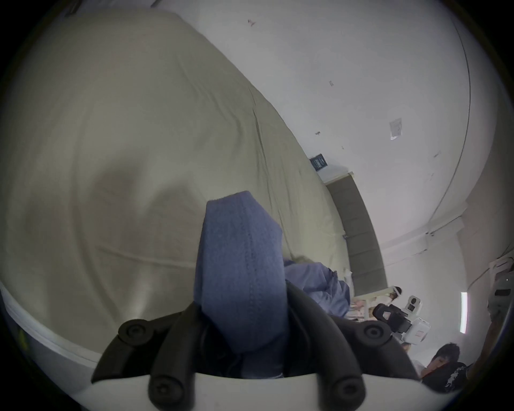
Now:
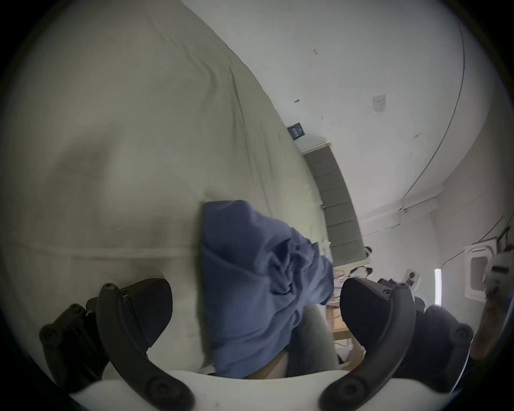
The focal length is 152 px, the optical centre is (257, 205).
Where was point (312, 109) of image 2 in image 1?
[332, 140]
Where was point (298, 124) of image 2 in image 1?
[320, 155]
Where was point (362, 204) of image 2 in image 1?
[388, 231]
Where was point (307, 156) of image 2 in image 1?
[330, 186]
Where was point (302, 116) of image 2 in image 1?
[323, 148]
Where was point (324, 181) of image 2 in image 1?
[347, 211]
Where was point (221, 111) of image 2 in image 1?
[247, 158]
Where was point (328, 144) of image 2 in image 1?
[350, 174]
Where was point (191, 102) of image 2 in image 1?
[224, 154]
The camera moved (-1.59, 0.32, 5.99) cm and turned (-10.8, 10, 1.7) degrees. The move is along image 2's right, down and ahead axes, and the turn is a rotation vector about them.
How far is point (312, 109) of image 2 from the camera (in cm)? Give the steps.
Match in image 1: (332, 140)
Lens distortion: too large to triangulate
Depth by eye ≈ 105.8 cm
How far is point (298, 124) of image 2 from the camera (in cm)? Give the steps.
Match in image 1: (320, 155)
Lens distortion: too large to triangulate
Depth by eye ≈ 120.7 cm
